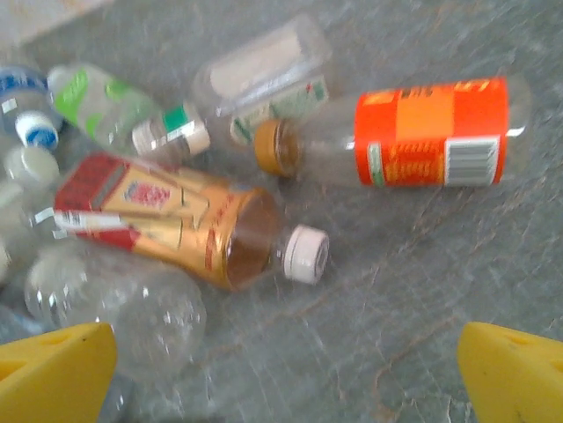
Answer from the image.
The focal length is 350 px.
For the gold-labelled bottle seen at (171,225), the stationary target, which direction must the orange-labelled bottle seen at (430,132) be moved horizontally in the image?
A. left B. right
A. left
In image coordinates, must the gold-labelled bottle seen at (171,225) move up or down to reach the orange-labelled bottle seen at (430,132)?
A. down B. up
B. up
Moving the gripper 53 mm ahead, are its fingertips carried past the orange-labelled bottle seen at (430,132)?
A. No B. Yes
A. No
